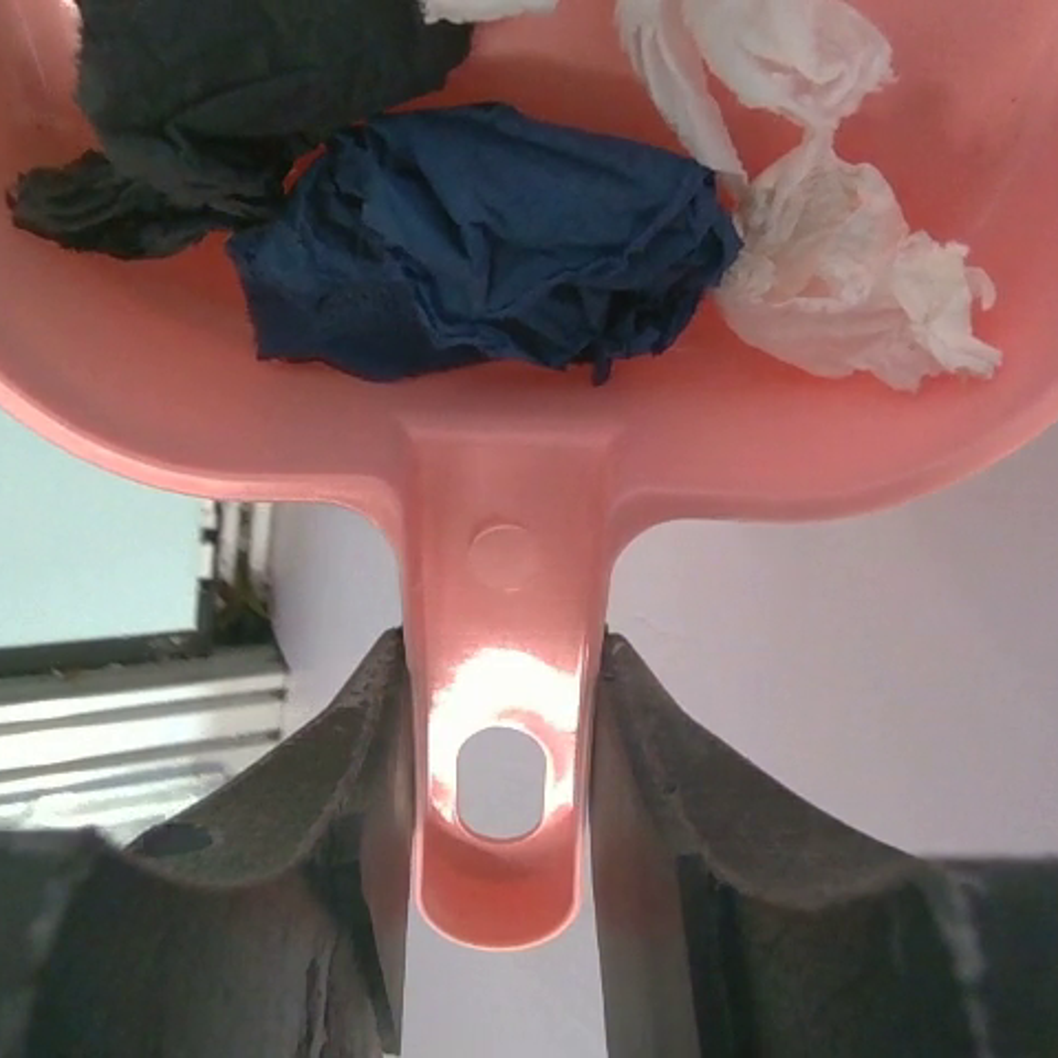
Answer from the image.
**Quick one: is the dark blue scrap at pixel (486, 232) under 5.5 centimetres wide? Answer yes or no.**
Yes.

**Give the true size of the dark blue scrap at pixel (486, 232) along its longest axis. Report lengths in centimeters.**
6.1

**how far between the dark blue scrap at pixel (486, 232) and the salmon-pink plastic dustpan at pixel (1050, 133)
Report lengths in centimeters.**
6.8

